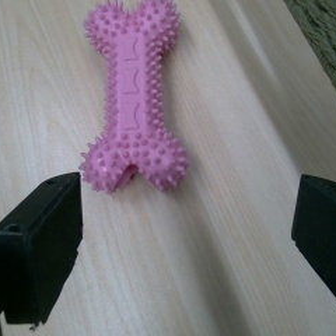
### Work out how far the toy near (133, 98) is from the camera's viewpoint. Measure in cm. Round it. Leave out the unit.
17

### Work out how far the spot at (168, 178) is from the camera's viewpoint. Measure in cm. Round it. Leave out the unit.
16

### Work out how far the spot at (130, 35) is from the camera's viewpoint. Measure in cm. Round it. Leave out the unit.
18

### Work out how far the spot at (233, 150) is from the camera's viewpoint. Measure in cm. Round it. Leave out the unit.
18

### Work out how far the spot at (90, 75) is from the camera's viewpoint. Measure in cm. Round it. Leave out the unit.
20

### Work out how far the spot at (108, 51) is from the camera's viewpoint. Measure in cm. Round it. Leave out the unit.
18

